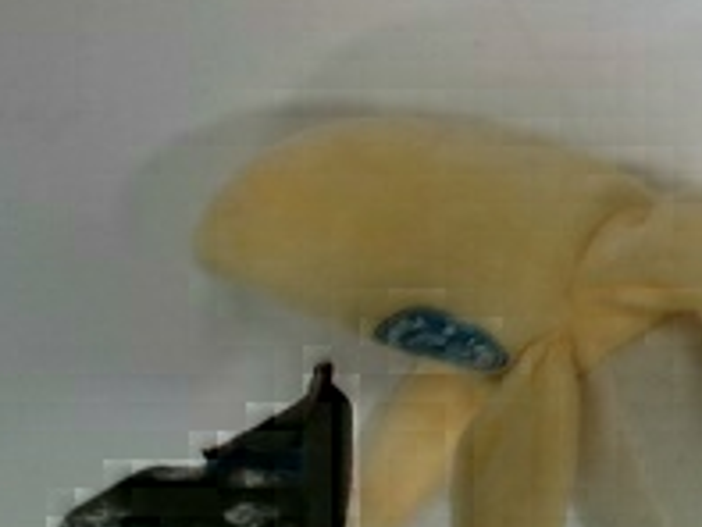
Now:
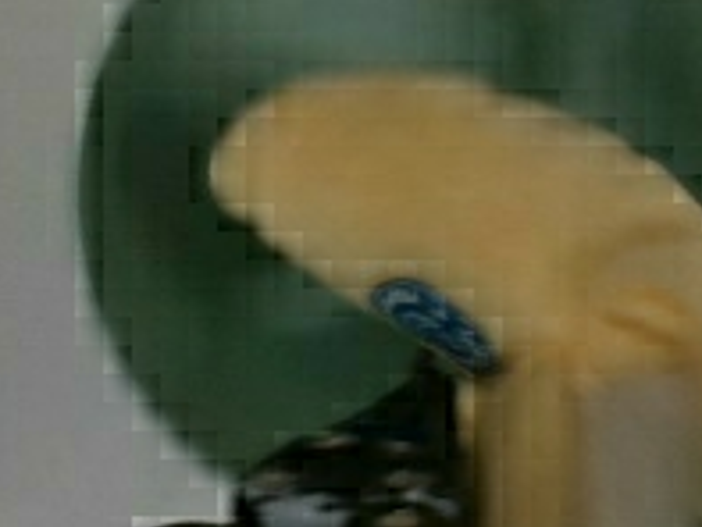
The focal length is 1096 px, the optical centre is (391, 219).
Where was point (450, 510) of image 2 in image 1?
on the gripper
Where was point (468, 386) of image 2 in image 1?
moved
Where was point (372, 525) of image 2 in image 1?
on the gripper
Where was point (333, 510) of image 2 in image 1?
on the gripper
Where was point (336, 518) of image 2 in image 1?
on the gripper
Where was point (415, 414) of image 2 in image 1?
on the gripper
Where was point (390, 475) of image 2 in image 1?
on the gripper
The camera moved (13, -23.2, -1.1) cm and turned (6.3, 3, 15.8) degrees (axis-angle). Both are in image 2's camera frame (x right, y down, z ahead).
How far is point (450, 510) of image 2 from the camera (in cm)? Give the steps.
Match in image 1: it moves with the camera, so can't triangulate
Depth ≈ 11.5 cm
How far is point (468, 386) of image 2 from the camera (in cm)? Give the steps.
Match in image 1: it moved, so can't triangulate
Depth ≈ 14.6 cm
